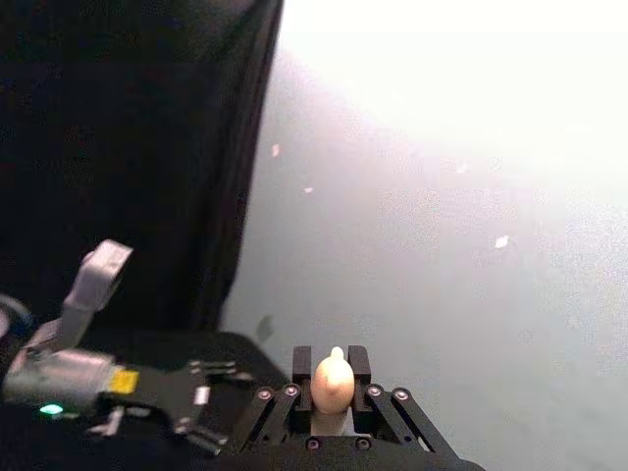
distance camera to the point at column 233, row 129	101.6 cm
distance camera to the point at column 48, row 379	34.2 cm
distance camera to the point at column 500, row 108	47.7 cm
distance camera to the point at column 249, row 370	76.1 cm
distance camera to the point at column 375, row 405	13.0 cm
